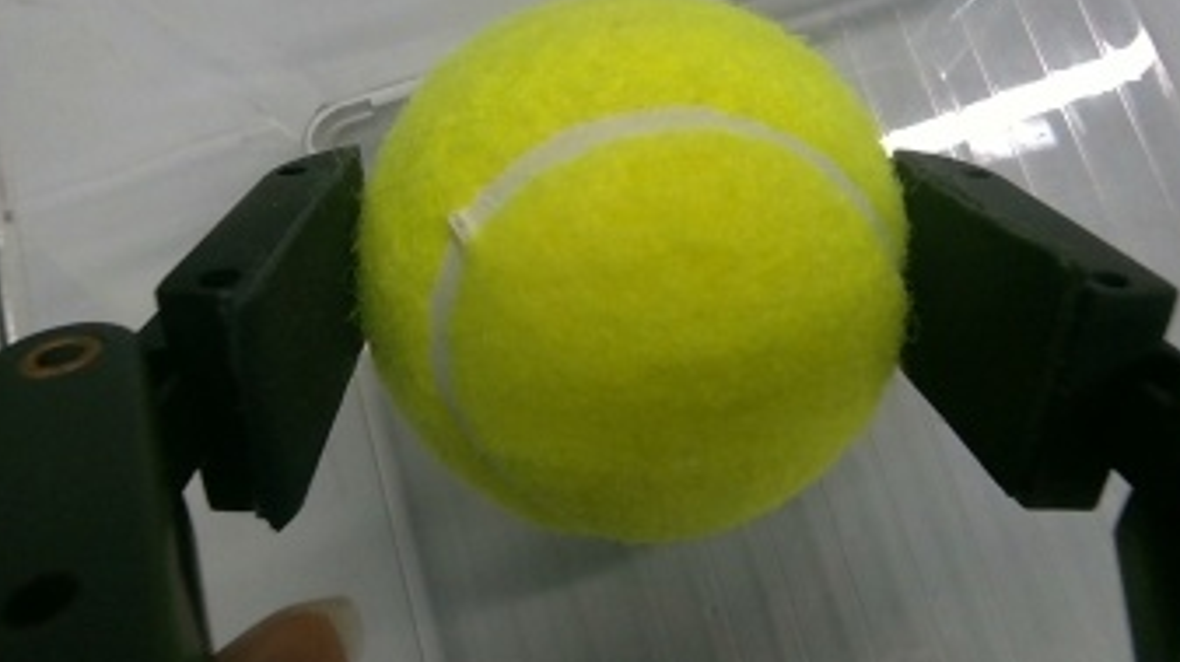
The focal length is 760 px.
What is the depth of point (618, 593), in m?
0.126
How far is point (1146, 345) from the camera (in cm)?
7.5
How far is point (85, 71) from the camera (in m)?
0.152
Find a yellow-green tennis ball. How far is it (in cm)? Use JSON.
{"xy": [632, 208], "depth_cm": 7.9}
